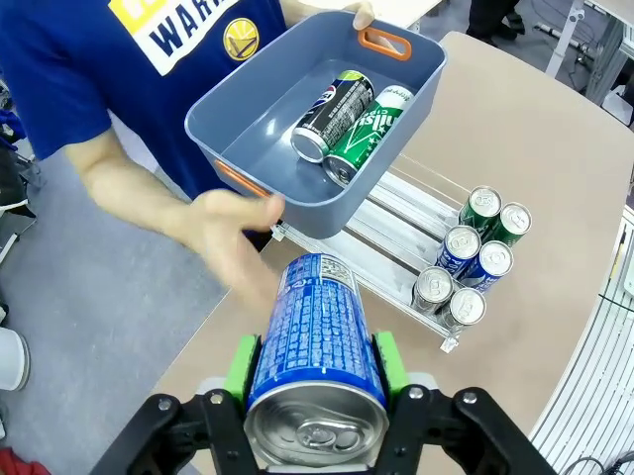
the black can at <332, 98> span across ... 5.0 centimeters
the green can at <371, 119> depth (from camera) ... 39.0 centimeters
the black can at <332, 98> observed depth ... 40.0 centimeters
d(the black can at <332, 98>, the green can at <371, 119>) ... 5.4 centimeters
